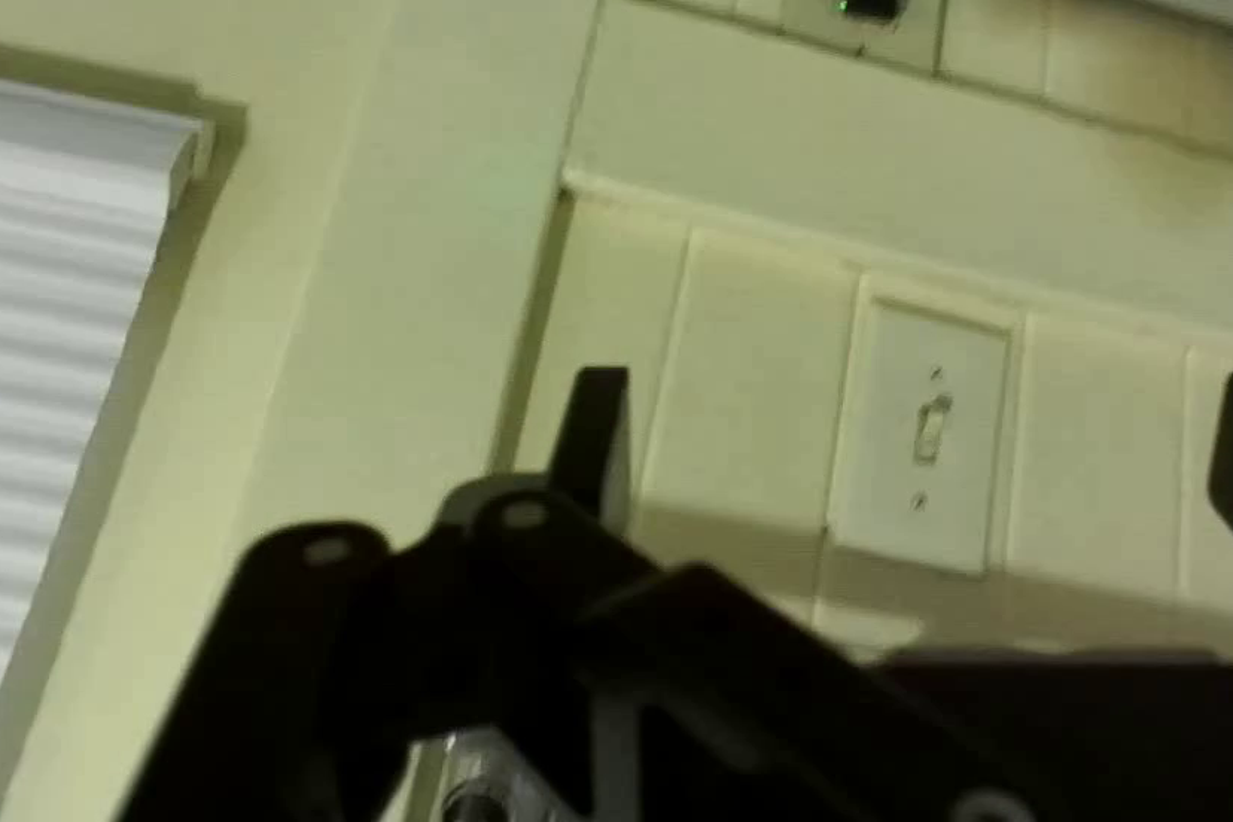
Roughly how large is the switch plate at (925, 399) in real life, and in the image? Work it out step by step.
Physical size ≈ 12.0 cm
Opposite edges: (904, 560), (940, 305)
Size in pixels = √((940 − 904)² + (560 − 305)²) = 258 px
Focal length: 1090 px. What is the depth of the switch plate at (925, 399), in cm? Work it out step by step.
Distance from the camera = focal length × physical size ÷ size in pixels = 1090 × 12.0 ÷ 258 = 50.7 cm
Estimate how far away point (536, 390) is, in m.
0.478
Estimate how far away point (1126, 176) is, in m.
0.547
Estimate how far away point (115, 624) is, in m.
0.482
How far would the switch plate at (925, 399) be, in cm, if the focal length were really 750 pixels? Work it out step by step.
Distance from the camera = focal length × physical size ÷ size in pixels = 750 × 12.0 ÷ 258 = 34.9 cm
